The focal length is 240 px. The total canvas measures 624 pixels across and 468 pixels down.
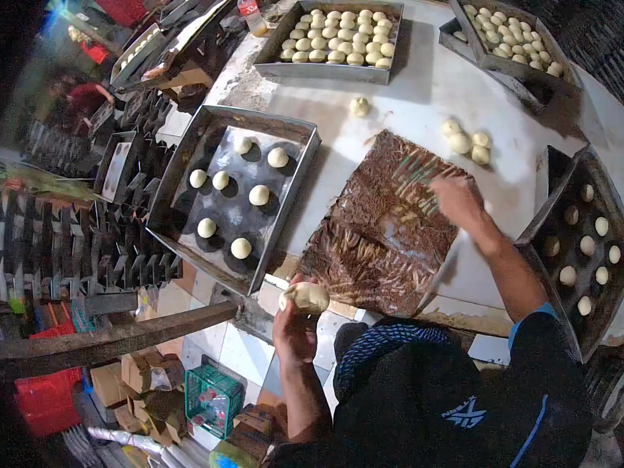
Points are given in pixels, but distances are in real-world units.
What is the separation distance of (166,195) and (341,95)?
1.893ft

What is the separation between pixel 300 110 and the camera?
1.945ft

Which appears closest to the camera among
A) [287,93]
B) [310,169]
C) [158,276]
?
[310,169]

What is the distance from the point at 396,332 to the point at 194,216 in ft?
2.011

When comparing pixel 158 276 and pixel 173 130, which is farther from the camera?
pixel 173 130

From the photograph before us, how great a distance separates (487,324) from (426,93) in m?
0.635

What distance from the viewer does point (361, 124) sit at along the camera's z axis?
21.44 inches

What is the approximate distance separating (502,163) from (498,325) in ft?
1.388

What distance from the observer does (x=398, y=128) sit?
525 mm

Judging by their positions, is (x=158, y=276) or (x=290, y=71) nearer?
(x=290, y=71)

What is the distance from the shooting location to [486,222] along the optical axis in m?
0.340

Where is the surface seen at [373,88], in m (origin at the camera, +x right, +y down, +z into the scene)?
(0.156, -0.394, 0.545)

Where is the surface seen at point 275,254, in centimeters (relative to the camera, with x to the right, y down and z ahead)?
(-8.7, 4.7, 55.7)

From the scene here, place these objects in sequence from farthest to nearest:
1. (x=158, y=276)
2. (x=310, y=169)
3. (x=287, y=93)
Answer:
(x=158, y=276)
(x=287, y=93)
(x=310, y=169)

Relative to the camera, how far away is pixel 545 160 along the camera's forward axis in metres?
0.367

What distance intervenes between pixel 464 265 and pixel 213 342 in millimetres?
1801

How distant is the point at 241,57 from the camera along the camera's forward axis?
67.7cm

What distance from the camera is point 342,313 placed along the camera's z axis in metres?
1.493

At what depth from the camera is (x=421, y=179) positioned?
49.8cm

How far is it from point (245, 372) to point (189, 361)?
57.4cm

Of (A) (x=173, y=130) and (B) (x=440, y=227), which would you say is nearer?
(B) (x=440, y=227)

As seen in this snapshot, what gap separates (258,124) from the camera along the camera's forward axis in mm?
603

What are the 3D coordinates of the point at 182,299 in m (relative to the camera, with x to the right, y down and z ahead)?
(-1.078, 0.535, 1.715)
